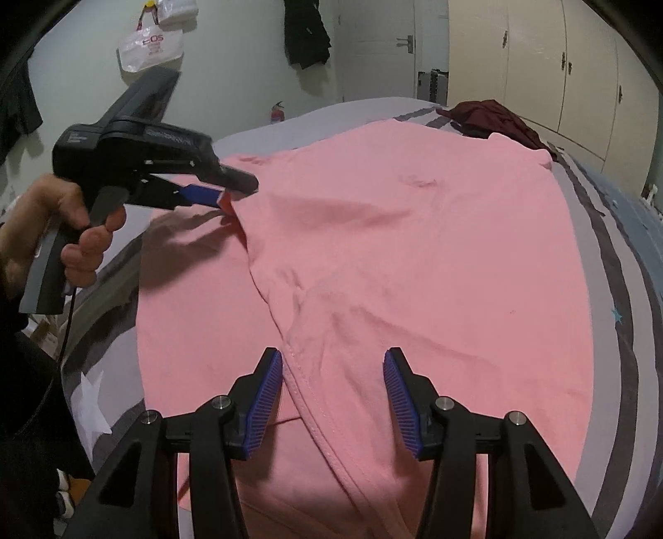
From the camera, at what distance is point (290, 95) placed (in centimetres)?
174.6

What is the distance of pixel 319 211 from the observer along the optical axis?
0.21m

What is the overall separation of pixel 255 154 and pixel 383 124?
0.954 feet

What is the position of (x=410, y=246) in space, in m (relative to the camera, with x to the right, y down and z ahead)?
(0.059, -0.031, 0.184)

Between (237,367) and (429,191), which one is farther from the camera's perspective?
(429,191)

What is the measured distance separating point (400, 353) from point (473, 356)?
0.05 meters

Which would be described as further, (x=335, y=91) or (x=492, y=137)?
(x=335, y=91)

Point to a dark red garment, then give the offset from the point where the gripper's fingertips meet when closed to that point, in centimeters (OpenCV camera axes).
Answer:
[493,120], offset (42.6, -47.8, 33.7)

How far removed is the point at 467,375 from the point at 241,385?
0.356ft

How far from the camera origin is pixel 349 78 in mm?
1914

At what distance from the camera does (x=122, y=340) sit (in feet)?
0.47

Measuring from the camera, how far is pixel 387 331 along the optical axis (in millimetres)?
137

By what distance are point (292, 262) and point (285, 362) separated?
0.08 metres

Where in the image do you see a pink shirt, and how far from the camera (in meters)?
[414,257], 0.175 meters

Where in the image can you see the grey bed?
(613,257)

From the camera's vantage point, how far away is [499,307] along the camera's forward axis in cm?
14.1

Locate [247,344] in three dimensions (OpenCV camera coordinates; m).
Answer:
(-0.049, 0.033, 0.140)

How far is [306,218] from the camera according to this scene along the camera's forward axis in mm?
205

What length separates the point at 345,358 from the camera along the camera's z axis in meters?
0.13

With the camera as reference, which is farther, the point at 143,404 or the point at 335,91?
the point at 335,91
